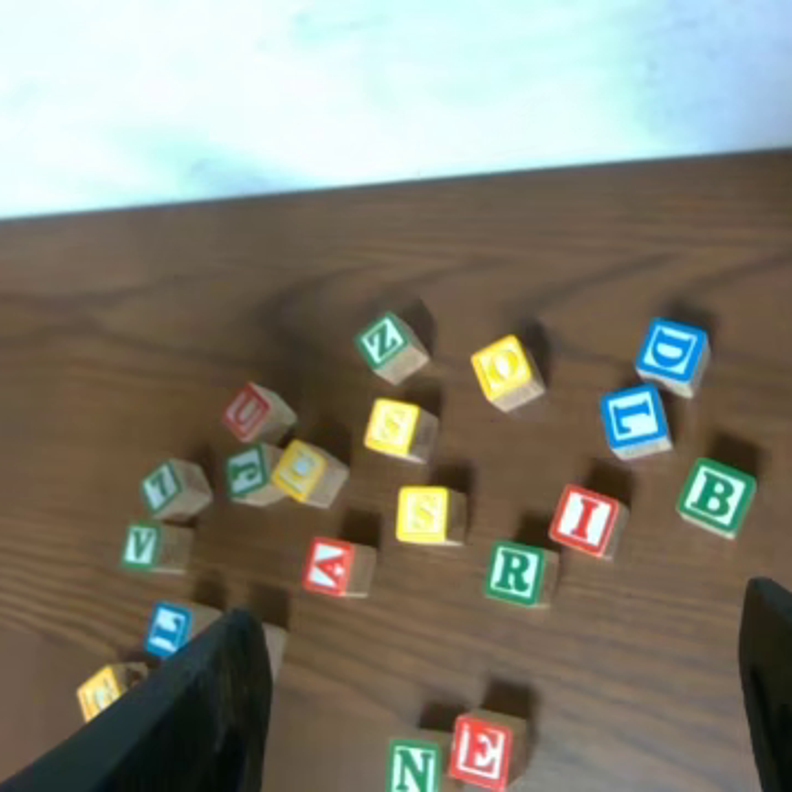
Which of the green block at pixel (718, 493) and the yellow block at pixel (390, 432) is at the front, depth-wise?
The green block.
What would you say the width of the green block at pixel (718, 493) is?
0.031 metres.
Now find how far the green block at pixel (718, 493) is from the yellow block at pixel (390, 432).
0.188 metres.
